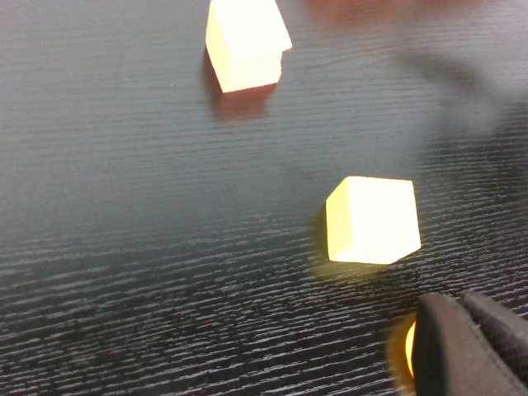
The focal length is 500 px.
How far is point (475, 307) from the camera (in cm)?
10.2
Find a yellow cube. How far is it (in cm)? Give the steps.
Location: (371, 210)
Endpoints: (327, 220), (417, 220)
Apparent size = 417 - 327 = 90 px
Actual size ≈ 4.9 cm
Distance from the camera = focal length × actual size / apparent size = 500 × 4.9 / 90 = 27.2 cm
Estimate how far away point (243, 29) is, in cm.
28.3
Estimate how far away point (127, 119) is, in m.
0.289
